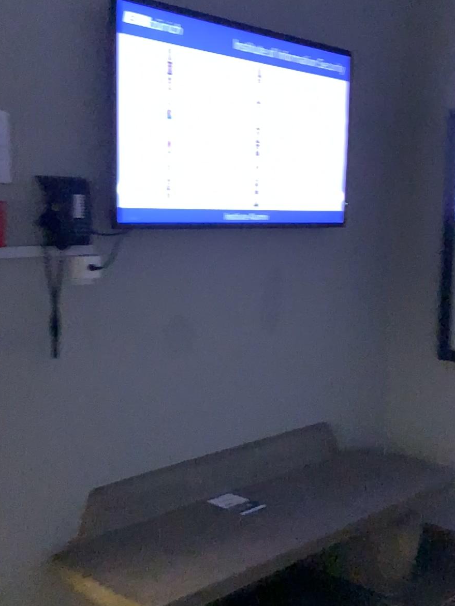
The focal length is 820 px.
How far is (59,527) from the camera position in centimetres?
268

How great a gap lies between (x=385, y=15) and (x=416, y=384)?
1712 mm

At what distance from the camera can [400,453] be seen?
3.89 m

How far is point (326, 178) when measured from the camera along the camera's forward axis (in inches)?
135

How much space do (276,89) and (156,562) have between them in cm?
178

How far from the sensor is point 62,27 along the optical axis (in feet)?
8.22

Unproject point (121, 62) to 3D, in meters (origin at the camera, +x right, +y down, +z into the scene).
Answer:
(-0.34, -0.76, 2.60)

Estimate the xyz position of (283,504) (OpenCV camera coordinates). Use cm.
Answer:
(21, 75, 306)

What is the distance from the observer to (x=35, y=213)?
2.47m

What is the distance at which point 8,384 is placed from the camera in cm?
249

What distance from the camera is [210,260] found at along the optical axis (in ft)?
10.1

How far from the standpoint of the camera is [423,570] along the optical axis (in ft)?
11.6

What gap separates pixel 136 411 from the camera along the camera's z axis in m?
2.88

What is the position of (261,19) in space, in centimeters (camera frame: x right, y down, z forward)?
(13, -109, 316)

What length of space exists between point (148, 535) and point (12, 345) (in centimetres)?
78

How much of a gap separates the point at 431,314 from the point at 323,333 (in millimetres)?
570

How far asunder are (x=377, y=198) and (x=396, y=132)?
330 mm
